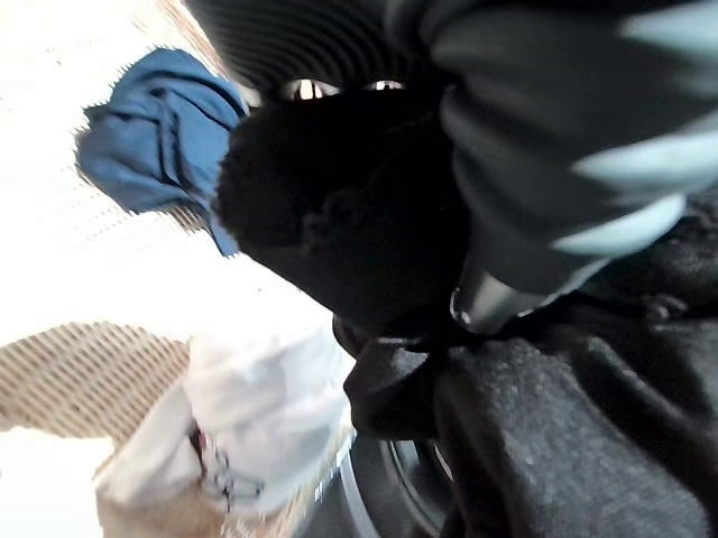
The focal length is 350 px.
- What's the depth of the spot at pixel (489,233) in this frame? Answer in cm.
- 6.5 cm.
- How far does the spot at pixel (347,313) sit from the spot at pixel (384,334)? Answer in cm.
- 1.2 cm.
- How far does the camera sit from the spot at pixel (381,210)? Answer in cm.
- 7.4 cm.
- What distance separates the spot at pixel (587,507) from the spot at pixel (638,326)? Answer in cm.
- 4.1 cm.
- What's the camera's distance to the spot at pixel (347,313)? Answer in cm.
- 8.6 cm.
- Give the depth of the spot at pixel (384,334) relative to the camera. Answer in cm.
- 9.0 cm.
